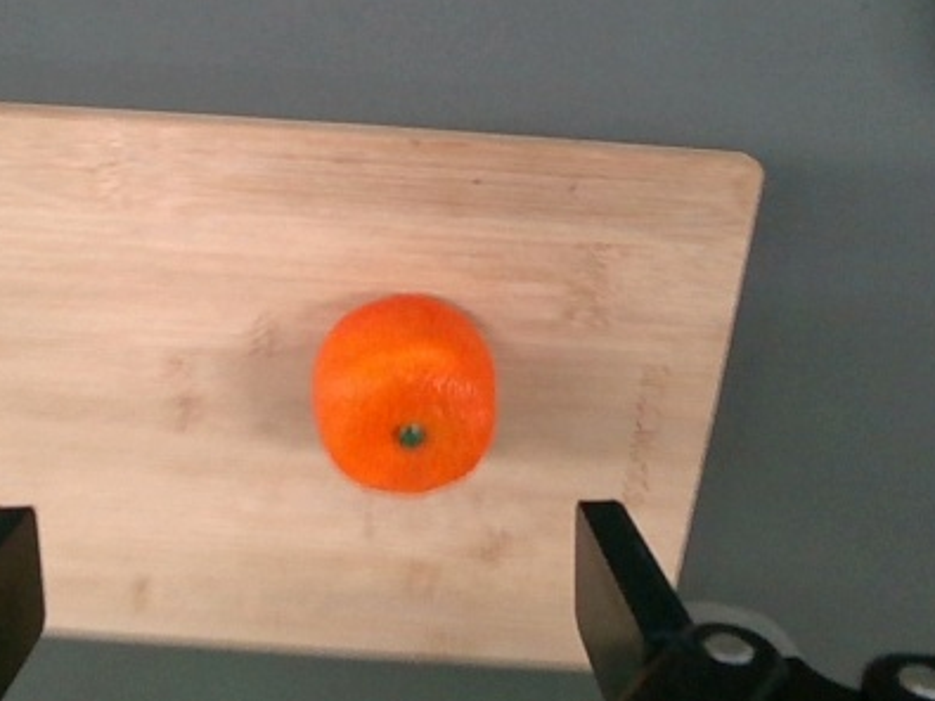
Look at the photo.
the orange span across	6.3 cm
